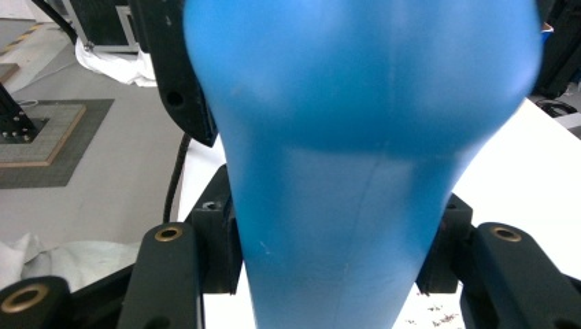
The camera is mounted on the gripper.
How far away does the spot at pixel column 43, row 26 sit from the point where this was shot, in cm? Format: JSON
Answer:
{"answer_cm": 216.6}
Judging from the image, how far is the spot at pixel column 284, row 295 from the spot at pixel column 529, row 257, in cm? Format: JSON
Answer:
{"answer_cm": 5.5}
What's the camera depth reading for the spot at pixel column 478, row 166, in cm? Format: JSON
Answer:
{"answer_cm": 38.7}
